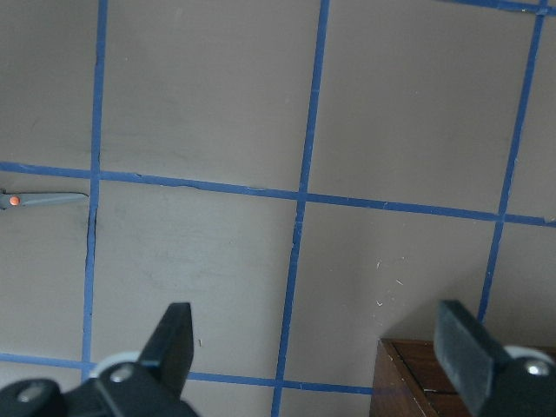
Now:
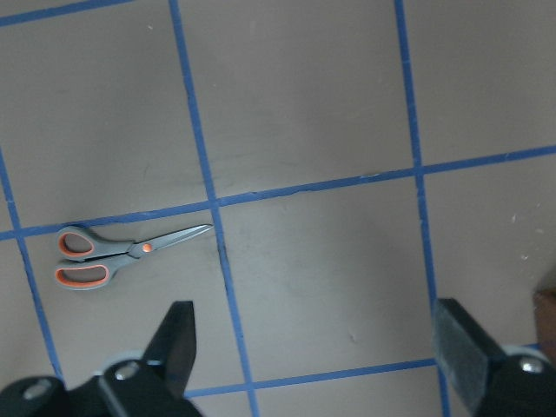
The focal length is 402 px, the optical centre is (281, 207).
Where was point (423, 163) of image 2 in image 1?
[308, 191]
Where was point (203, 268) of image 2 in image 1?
[68, 236]
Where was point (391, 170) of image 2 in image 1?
[276, 189]
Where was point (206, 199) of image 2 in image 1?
[89, 168]
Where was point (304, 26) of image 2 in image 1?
[228, 29]
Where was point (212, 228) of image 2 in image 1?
[87, 198]
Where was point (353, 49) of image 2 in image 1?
[269, 64]
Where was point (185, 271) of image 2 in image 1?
[49, 234]
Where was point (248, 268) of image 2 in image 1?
[114, 248]
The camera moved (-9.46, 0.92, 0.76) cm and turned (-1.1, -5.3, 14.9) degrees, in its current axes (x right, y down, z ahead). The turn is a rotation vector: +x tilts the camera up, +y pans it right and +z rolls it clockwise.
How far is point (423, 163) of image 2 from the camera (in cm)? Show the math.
In image 1: (308, 191)
Lens distortion: small
With the camera's turn undone = (308, 191) rotated by (1.1, 5.3, -14.9) degrees = (339, 172)
Parallax in x = 339 - 423 = -84 px
Pixels from centre = 339 - 281 = 58 px
Depth = (focal length · move right - pixels from centre · move ahead) / parallax = (402 · (-9.46) - 58 · 0.76) / (-84) = (-3802.92 - 44.08) / (-84) = -3847 / (-84) = 45.8 cm
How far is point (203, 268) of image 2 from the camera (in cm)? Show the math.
In image 1: (68, 236)
Lens distortion: small
With the camera's turn undone = (68, 236) rotated by (1.1, 5.3, -14.9) degrees = (126, 274)
Parallax in x = 126 - 203 = -77 px
Pixels from centre = 126 - 281 = -155 px
Depth = (focal length · move right - pixels from centre · move ahead) / parallax = (402 · (-9.46) - (-155) · 0.76) / (-77) = (-3802.92 - (-117.8)) / (-77) = -3685.12 / (-77) = 47.9 cm
